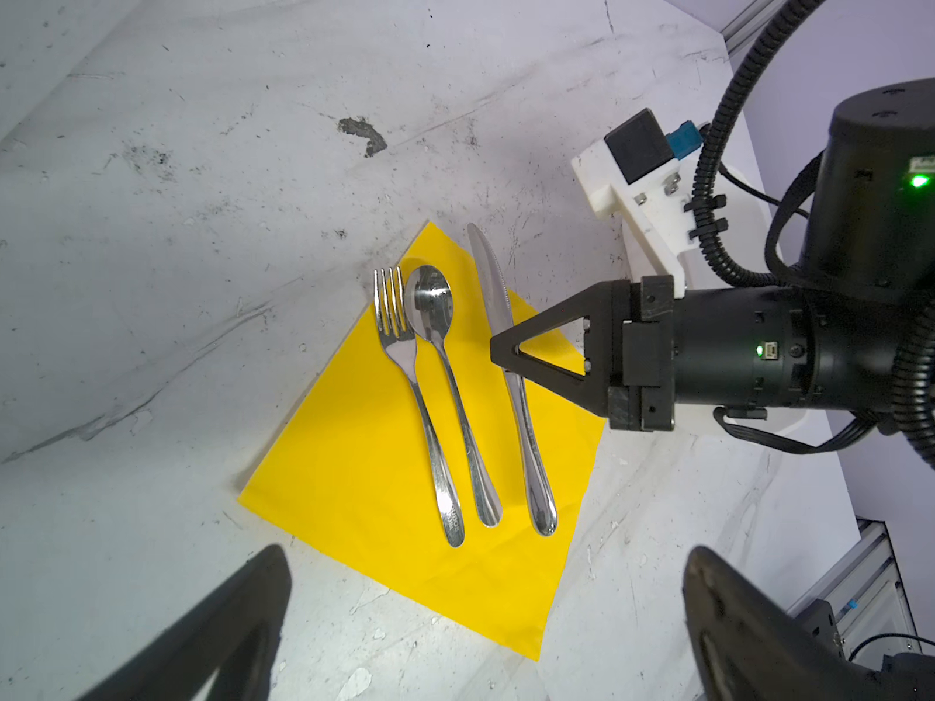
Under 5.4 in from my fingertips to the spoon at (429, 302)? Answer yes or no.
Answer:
no
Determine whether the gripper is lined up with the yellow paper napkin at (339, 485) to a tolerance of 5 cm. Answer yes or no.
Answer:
no
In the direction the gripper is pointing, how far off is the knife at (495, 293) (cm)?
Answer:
20.7 cm forward.
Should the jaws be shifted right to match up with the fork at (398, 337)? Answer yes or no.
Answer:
no
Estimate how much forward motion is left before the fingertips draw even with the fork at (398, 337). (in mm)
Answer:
Around 168 mm forward.
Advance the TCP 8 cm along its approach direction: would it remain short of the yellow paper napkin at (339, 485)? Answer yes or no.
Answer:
yes
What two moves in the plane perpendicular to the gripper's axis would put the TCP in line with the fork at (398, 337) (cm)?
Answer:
Go 5.6 cm left and 2.1 cm down.
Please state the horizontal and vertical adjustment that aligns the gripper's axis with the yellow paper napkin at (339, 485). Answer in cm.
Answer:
Shift 8.2 cm left and 7.6 cm down.
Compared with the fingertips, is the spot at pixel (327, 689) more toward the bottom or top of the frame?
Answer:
The spot at pixel (327, 689) is closer to the bottom edge than the fingertips.
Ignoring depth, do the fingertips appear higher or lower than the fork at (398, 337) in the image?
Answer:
In the image, the fingertips appear lower than the fork at (398, 337).
